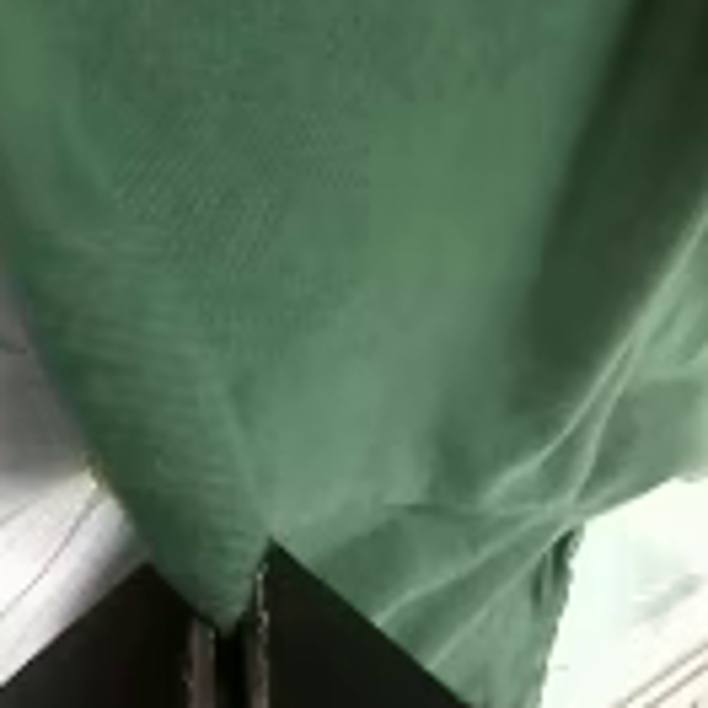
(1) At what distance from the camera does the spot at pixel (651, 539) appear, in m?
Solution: 0.422 metres
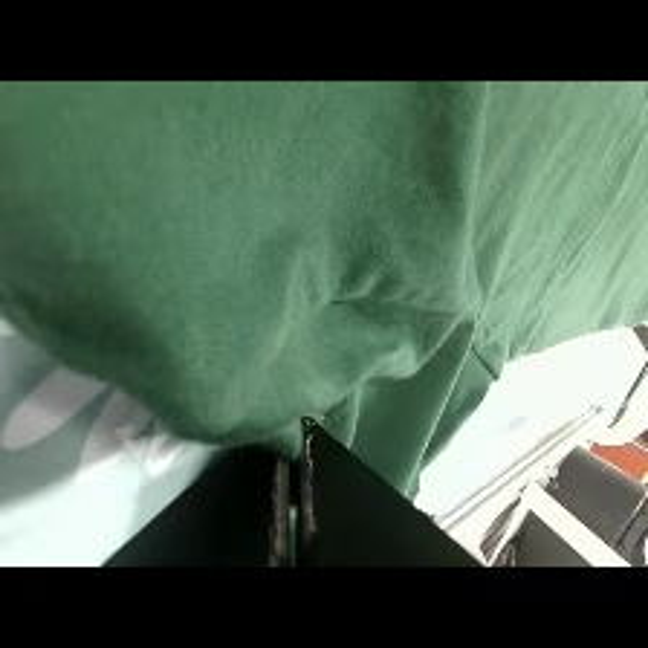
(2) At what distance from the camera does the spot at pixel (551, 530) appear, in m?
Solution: 0.561 metres
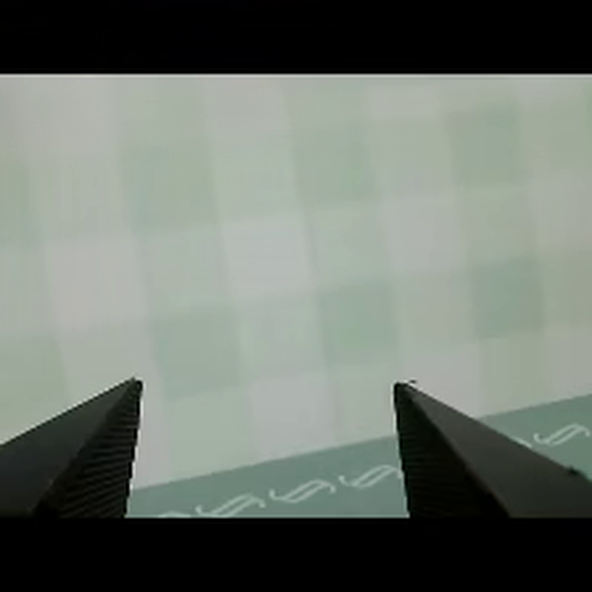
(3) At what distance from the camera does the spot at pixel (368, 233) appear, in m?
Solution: 0.314 metres
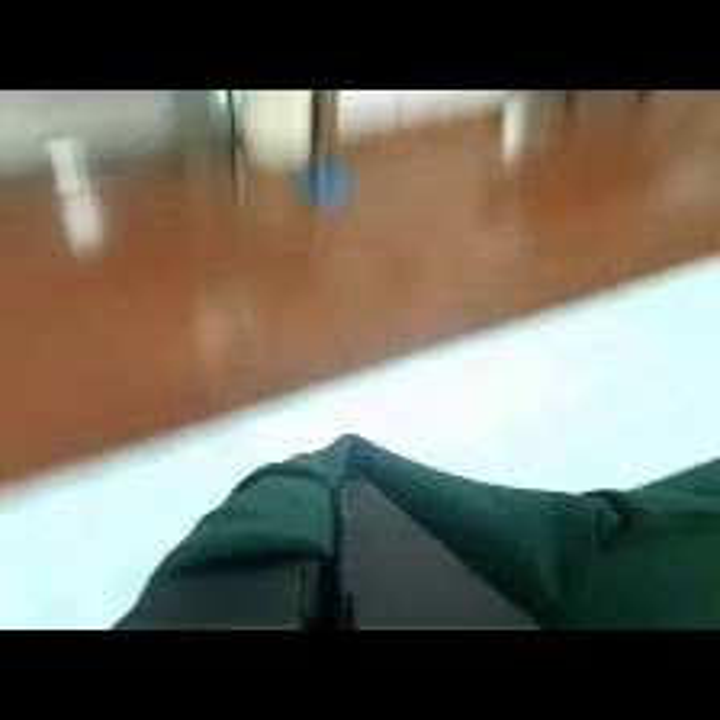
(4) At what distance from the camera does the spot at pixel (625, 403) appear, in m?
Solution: 1.001 metres
